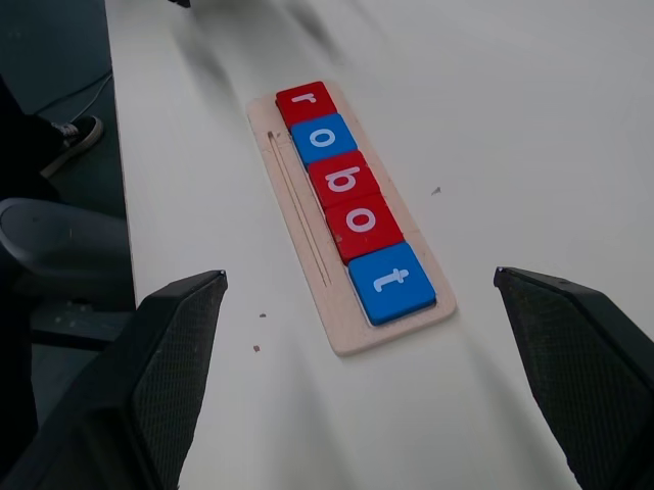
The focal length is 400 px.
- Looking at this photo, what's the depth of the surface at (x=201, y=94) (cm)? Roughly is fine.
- The depth is 26 centimeters.
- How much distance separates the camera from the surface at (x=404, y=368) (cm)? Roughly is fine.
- Somewhere near 18 centimeters.
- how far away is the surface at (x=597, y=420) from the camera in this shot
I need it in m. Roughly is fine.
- The surface at (x=597, y=420) sits about 0.07 meters away.
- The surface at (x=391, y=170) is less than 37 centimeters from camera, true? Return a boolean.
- true
